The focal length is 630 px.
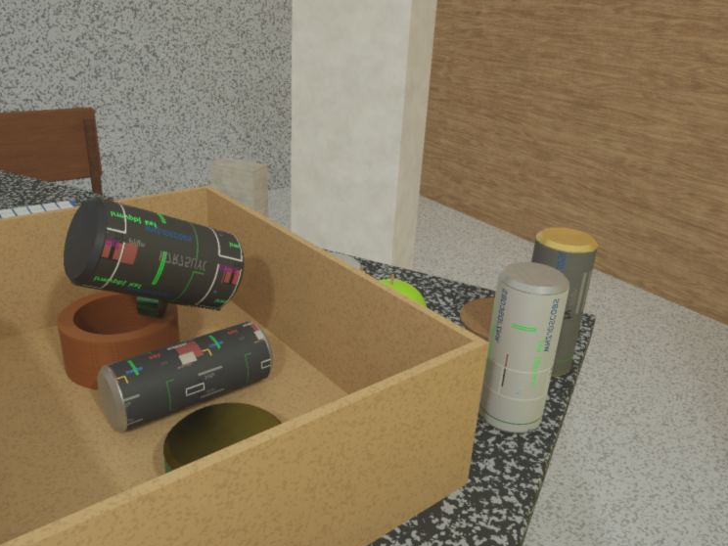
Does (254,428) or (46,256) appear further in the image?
(46,256)

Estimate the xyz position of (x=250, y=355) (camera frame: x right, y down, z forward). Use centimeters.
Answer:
(-9.5, 6.9, 52.5)

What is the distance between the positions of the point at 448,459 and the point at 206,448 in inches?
6.50

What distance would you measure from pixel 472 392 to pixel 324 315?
0.567 feet

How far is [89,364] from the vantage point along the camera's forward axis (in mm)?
525

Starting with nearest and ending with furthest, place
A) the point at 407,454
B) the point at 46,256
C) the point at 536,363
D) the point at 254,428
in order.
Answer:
the point at 407,454 → the point at 254,428 → the point at 536,363 → the point at 46,256

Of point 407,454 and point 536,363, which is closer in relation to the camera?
point 407,454

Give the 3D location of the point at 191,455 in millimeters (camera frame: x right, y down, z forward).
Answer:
(-115, 122, 419)

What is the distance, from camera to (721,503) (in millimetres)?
1679

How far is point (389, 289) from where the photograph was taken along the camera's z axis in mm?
478

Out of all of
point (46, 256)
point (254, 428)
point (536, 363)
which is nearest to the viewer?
point (254, 428)

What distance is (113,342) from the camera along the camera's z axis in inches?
20.38

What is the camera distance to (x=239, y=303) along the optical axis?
26.84 inches

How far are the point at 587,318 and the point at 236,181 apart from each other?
7.330 feet

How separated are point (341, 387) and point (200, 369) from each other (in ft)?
0.417

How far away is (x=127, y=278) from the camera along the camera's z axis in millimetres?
449

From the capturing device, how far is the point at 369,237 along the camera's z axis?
2.041m

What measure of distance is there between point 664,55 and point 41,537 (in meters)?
2.866

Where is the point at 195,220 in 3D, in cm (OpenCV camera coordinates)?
(-18.5, -5.7, 68.6)

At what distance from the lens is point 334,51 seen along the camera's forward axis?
1.865 m

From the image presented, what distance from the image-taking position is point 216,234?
50.4 centimetres

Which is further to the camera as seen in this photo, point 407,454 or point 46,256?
point 46,256

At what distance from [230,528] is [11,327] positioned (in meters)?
0.399
